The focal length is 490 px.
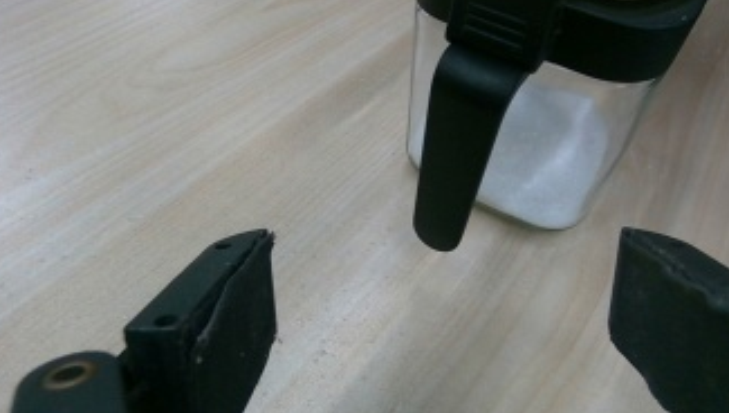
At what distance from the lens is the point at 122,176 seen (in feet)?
0.633

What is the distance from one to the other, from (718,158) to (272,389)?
19.7 centimetres

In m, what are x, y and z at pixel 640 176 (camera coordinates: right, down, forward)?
(0.111, -0.012, 0.186)

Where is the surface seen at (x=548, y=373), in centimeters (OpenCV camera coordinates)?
(5.5, 5.0, 13.9)

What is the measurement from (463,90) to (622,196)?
107 mm

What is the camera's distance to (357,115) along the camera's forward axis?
212mm

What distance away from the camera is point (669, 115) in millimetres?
209

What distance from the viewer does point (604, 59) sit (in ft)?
0.356

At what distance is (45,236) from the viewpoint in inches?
6.92

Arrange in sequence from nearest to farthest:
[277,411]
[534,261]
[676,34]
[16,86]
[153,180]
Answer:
[676,34] → [277,411] → [534,261] → [153,180] → [16,86]

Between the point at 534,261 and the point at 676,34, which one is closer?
the point at 676,34

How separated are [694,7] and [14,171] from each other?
228mm

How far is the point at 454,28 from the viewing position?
110mm

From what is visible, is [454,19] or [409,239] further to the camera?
[409,239]

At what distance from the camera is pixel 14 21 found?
262 millimetres

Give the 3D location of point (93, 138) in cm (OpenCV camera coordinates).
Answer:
(-10.9, -2.7, 20.6)

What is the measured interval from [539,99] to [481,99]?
0.105 ft

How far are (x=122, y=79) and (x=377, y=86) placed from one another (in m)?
0.115

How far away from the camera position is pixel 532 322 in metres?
0.149

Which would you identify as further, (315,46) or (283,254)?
(315,46)

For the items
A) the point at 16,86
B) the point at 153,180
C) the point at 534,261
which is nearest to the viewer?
the point at 534,261

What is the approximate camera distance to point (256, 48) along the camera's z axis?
0.803ft

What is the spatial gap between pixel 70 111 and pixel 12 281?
0.084m
